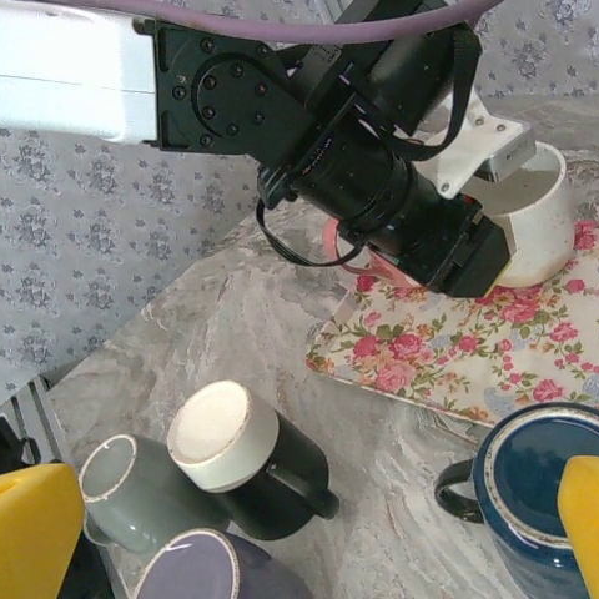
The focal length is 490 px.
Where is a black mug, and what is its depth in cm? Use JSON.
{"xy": [230, 442], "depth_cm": 31.0}
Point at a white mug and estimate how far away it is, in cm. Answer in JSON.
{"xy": [532, 205], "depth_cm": 35.3}
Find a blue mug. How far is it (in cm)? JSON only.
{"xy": [516, 471], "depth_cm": 23.7}
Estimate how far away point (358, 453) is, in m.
0.382
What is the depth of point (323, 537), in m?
0.347
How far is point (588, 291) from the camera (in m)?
0.387
